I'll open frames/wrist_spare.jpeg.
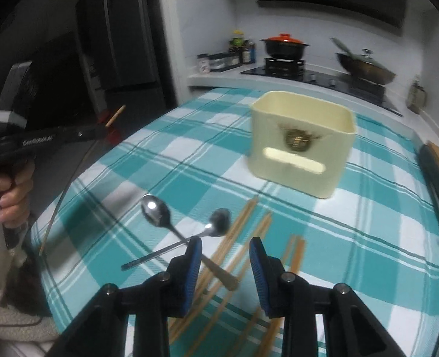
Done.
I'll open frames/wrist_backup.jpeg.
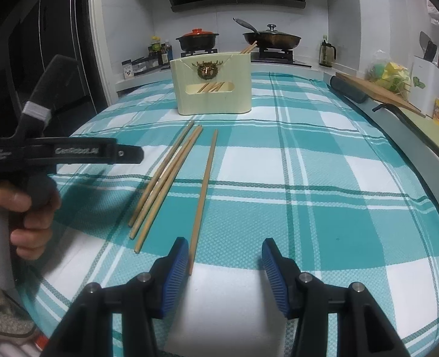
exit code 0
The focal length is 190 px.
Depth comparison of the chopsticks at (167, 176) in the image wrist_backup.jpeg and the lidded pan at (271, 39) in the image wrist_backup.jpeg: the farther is the lidded pan.
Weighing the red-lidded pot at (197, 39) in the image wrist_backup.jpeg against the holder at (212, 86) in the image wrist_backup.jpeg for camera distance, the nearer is the holder.
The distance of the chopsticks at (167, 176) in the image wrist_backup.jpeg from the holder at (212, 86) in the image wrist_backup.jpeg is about twenty-two centimetres.
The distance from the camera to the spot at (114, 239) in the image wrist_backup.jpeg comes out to sixteen centimetres.
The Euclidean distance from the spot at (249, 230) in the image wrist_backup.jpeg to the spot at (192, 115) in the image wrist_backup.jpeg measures thirty centimetres.
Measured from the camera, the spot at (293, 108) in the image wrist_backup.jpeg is thirty-seven centimetres away.
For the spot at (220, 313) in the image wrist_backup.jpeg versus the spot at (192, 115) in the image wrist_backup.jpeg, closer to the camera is the spot at (220, 313) in the image wrist_backup.jpeg.
